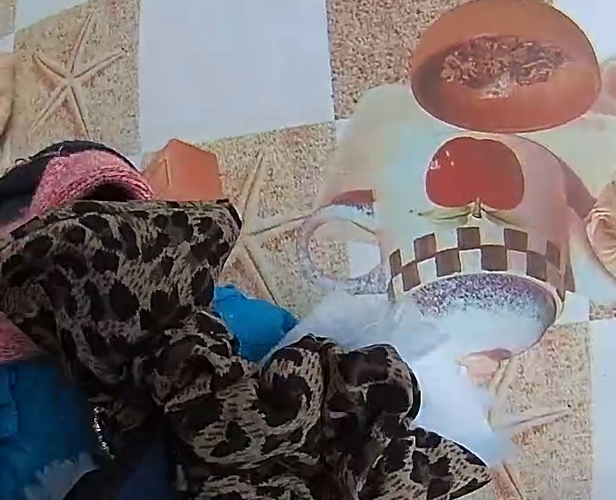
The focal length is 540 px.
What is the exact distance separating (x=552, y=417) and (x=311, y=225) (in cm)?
9.1

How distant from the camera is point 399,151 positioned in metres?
0.149

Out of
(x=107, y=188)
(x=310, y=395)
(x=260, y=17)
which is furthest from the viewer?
(x=260, y=17)

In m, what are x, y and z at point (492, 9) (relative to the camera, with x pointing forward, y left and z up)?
(0.139, -0.050, 0.070)

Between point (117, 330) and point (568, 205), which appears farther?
point (568, 205)

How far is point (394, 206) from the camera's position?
0.150 m

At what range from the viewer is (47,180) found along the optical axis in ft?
0.438

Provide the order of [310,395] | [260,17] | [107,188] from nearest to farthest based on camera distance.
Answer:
[310,395] < [107,188] < [260,17]

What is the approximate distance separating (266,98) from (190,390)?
9.2 cm

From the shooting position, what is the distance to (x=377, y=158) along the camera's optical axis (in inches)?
5.95

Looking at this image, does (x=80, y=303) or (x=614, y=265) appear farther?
(x=614, y=265)

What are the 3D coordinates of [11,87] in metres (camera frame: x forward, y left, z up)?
(0.179, 0.116, 0.060)

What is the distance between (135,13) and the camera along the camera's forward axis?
17.2 cm

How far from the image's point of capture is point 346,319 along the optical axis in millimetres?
153

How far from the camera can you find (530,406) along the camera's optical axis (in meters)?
0.143

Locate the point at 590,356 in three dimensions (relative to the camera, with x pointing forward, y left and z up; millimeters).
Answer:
(137, -79, -31)

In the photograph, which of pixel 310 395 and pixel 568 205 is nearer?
pixel 310 395

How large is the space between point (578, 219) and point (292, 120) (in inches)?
3.43

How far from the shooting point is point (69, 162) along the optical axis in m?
0.136

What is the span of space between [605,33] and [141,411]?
0.156 meters

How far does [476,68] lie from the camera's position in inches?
5.57

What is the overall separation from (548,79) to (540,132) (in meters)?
0.016

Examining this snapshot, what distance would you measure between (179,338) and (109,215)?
0.099 ft
